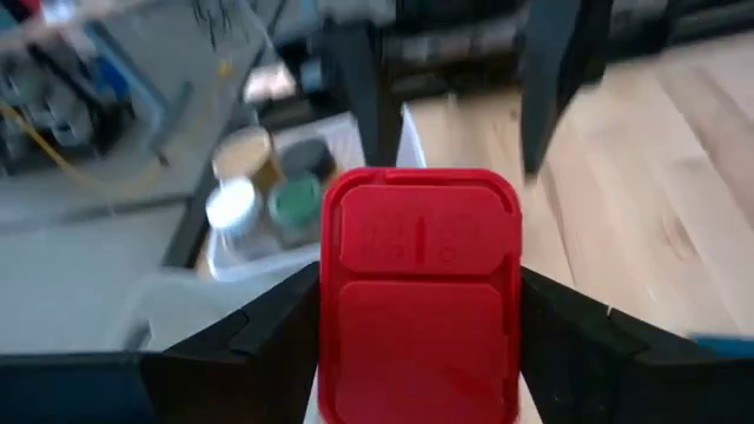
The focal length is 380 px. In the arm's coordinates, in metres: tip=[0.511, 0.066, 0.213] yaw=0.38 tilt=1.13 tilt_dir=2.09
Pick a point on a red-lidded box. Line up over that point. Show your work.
Red-lidded box: at (421, 293)
Where the gripper would land: (415, 281)
Error right in the image ≈ 0.004 m
Error up in the image ≈ -0.016 m
Image right, in the arm's axes = (cos(yaw), sin(yaw)) = (cos(0.38), sin(0.38)) = (0.929, 0.371)
Image up, in the arm's axes = (-sin(yaw), cos(yaw)) = (-0.371, 0.929)
Move = error right · image right + error up · image up = 0.004 · (0.929, 0.371) + (-0.016) · (-0.371, 0.929) = (0.010, -0.013) m
Target = tip + move = (0.511, 0.066) + (0.010, -0.013) = (0.521, 0.053) m
Distance to move = √(0.010² + (-0.013)²) = 0.016 m
Lined up before the move (within 0.02 m)? 0.016 < 0.02, so yes
